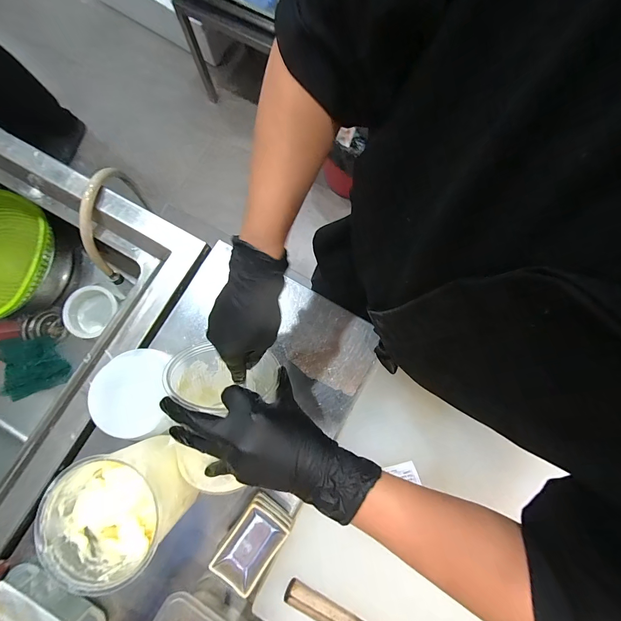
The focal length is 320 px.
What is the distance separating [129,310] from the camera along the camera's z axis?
19.88 inches

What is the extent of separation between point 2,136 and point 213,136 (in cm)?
106.9

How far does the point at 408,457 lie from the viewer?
0.417 meters

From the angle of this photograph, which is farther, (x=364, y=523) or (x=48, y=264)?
(x=48, y=264)

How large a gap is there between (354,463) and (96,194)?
0.564m

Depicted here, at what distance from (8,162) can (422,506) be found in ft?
2.618

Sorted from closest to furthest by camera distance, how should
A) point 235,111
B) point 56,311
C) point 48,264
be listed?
1. point 48,264
2. point 56,311
3. point 235,111

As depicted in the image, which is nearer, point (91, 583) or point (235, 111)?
point (91, 583)

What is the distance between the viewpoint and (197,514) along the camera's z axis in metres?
0.449

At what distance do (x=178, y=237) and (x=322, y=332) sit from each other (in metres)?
0.278

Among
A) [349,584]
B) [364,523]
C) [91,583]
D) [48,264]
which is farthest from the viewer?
[48,264]

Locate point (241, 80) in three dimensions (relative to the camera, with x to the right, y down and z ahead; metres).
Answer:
(-0.343, -1.137, 1.563)

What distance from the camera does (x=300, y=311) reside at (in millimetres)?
486

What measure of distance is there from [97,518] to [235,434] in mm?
229

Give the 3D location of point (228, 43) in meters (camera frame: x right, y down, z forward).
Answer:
(-0.390, -1.265, 1.499)

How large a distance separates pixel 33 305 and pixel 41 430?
47.5cm

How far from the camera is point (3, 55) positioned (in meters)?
1.192

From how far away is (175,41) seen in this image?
64.43 inches

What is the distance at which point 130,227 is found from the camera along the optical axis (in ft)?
1.683

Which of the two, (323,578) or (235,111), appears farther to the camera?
(235,111)

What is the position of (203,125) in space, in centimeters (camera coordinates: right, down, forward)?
(-50.2, -86.6, 148.2)

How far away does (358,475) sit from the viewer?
275 millimetres

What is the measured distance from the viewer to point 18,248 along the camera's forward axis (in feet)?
2.665
